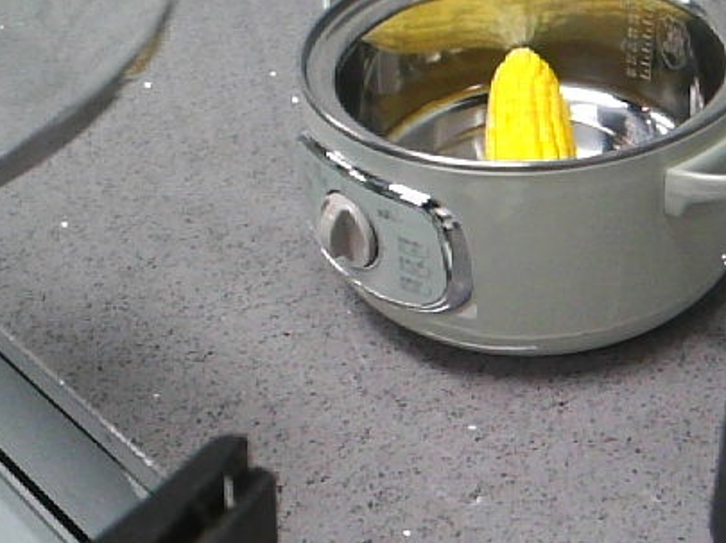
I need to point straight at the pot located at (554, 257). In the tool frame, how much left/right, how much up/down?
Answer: Right 32 mm / down 71 mm.
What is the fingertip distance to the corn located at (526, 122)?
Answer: 375 mm.
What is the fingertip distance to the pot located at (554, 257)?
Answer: 283 mm.
